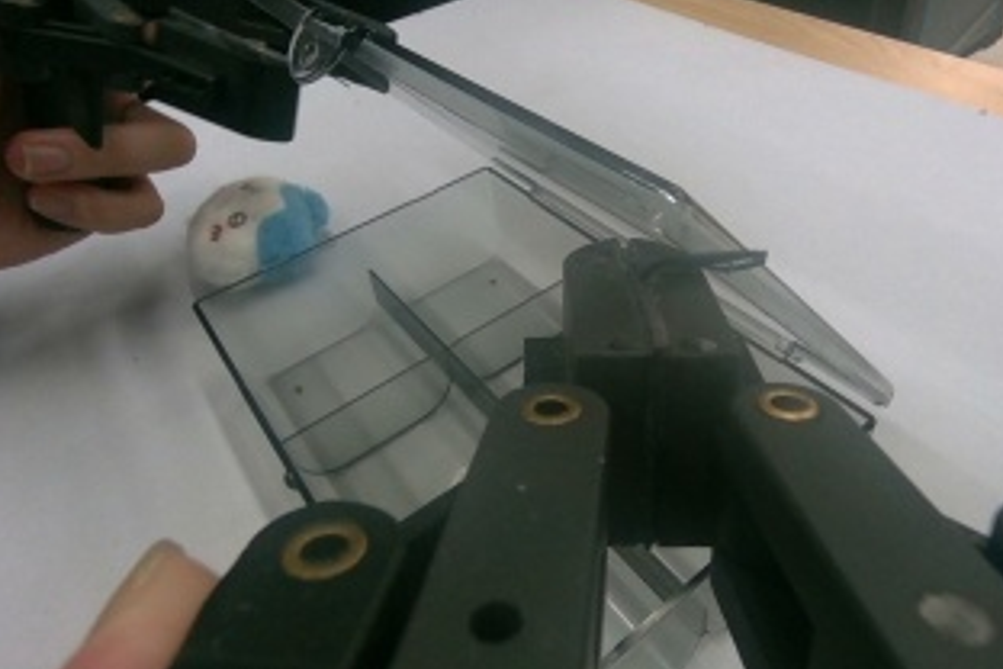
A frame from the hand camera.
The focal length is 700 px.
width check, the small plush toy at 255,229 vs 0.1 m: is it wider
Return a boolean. False
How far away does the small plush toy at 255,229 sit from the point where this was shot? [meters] 0.298
